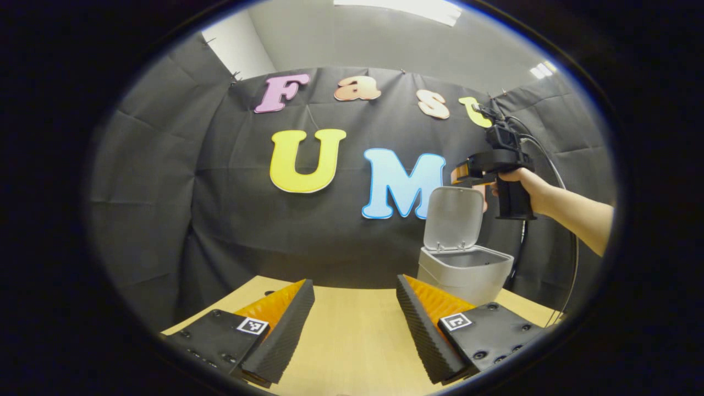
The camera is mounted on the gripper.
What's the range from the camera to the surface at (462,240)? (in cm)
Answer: 49.6 cm
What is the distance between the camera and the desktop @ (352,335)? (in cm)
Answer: 38.2 cm
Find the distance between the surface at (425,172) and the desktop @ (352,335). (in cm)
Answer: 80.9 cm
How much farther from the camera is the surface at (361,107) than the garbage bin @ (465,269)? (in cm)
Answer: 53.4 cm
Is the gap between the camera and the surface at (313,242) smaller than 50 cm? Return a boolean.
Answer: False
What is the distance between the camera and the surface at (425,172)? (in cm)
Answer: 77.3 cm
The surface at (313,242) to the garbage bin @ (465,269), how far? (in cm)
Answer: 61.9 cm
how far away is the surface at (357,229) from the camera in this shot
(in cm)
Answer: 76.1 cm
